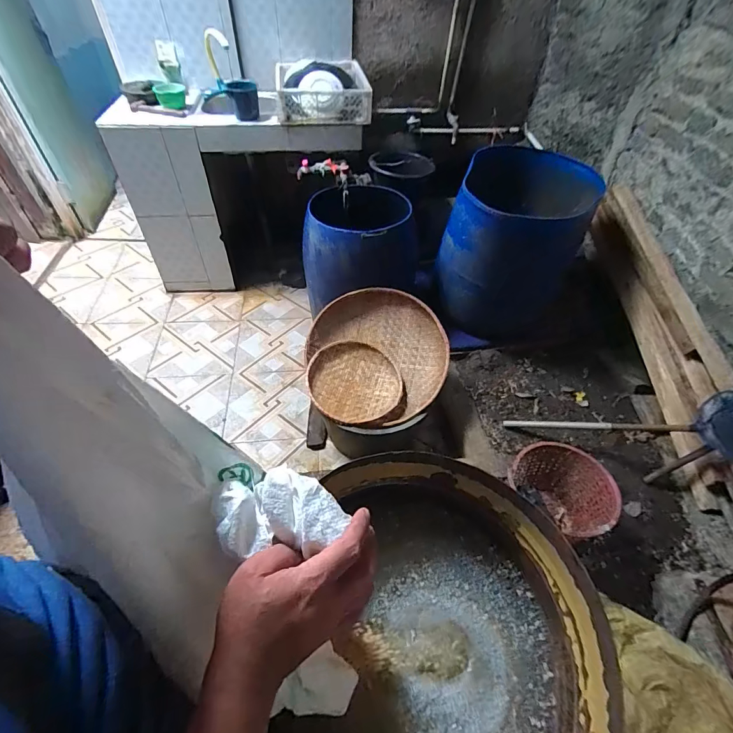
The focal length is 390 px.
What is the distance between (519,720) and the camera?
69.3 centimetres

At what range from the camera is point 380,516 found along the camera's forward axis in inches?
35.58

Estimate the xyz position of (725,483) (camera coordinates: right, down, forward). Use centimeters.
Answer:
(119.6, 39.0, 130.8)

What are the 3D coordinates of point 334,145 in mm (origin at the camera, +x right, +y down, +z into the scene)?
(-145, -1016, 1799)

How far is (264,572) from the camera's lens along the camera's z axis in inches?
12.24

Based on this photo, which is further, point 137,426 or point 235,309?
point 235,309

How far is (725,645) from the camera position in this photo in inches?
40.60

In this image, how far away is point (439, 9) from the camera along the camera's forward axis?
1829mm

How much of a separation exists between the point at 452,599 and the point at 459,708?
17.1 centimetres

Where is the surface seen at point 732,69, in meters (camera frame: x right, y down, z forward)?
(1.203, -0.977, 1.288)

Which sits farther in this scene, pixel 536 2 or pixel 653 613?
pixel 536 2

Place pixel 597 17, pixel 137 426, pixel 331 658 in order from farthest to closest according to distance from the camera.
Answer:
pixel 597 17 > pixel 331 658 > pixel 137 426

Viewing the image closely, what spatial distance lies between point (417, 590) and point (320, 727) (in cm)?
28.6

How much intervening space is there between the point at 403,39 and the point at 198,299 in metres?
1.697

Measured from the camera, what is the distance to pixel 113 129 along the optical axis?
1649mm

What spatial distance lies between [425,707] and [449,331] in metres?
1.398

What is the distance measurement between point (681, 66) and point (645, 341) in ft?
3.374

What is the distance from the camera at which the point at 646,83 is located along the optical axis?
5.346 feet

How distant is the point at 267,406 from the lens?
180.7 centimetres

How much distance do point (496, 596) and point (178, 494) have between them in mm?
754

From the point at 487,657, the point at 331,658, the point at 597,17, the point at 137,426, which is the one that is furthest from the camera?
the point at 597,17

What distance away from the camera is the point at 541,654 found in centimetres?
75.6

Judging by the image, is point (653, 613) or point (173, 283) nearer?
point (653, 613)
